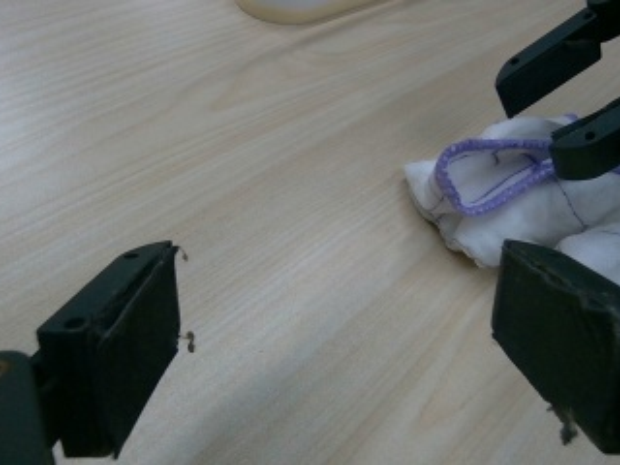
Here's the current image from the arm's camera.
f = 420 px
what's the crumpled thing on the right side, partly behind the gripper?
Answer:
White cloth with purple edging
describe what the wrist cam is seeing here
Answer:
The camera looks down at a pale wood-grain surface with black gripper fingers coming in from the left and right edges. A crumpled white cloth with a purple stitched border lies at the right, partly hidden by another pair of black finger-like parts. The rounded edge of a cream-coloured object shows at the top.
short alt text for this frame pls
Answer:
Black gripper near crumpled white cloth on light wood
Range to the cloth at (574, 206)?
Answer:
around 166 mm
